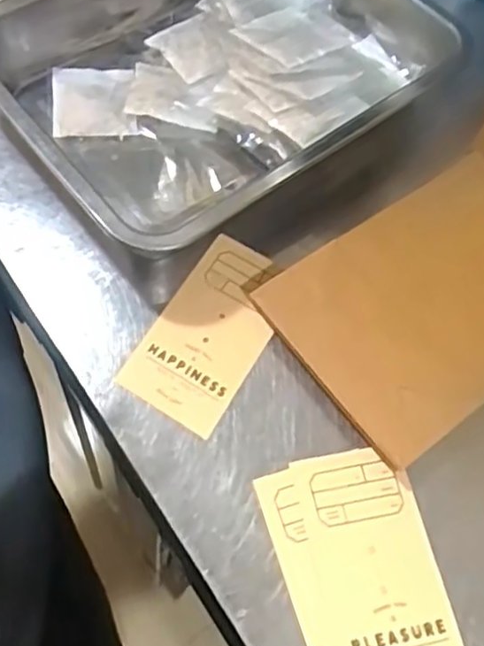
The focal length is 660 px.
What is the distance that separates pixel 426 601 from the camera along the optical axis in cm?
41.1

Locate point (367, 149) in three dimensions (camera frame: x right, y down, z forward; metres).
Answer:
(0.112, -0.157, 0.594)

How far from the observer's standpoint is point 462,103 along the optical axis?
2.331 ft

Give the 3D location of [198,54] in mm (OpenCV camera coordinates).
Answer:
(-38, -234, 557)

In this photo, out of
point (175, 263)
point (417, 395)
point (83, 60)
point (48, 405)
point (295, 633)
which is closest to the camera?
point (295, 633)

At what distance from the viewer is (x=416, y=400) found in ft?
1.455

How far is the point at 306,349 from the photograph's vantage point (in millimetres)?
449

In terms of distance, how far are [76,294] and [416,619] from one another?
0.299 metres

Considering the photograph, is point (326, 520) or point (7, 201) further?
point (7, 201)

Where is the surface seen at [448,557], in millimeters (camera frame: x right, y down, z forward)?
(124, 141, 424)

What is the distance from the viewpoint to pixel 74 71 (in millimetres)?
558

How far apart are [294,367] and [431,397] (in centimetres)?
9.0

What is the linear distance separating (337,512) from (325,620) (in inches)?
2.37

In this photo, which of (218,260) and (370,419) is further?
(218,260)

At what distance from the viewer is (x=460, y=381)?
0.454m

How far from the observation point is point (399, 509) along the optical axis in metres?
0.430

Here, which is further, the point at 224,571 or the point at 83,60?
the point at 83,60

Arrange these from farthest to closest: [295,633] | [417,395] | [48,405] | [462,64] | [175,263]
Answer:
[48,405], [462,64], [175,263], [417,395], [295,633]

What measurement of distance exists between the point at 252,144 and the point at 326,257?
0.117 m

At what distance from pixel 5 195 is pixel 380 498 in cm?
35.0

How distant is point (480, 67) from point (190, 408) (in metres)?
0.489

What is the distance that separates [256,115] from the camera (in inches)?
19.93

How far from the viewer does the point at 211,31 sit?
55.4cm
